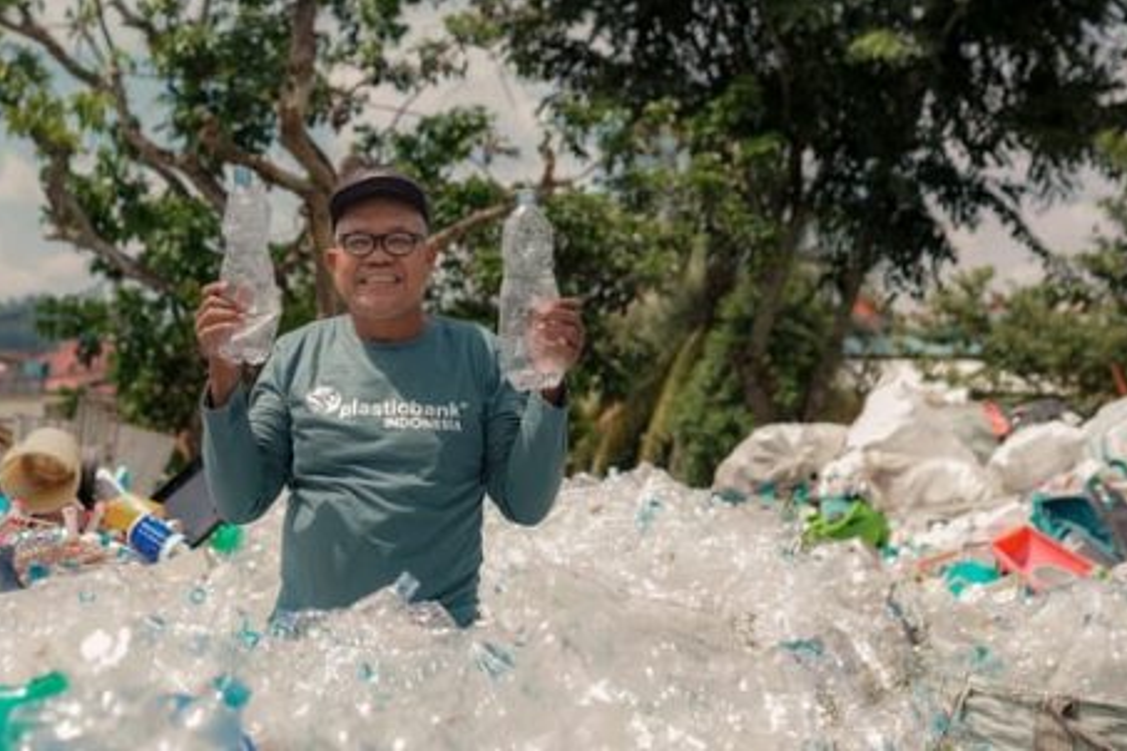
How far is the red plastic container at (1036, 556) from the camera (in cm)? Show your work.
Edges: (1006, 529), (1087, 577)
True size ≈ 31.6 cm
Size in the image = √((1087 - 1006)² + (577 - 529)²) = 94 px
Focal length ≈ 1550 px
Distance from the camera = focal length · true size / size in the image = 1550 · 31.6 / 94 = 521.1 cm
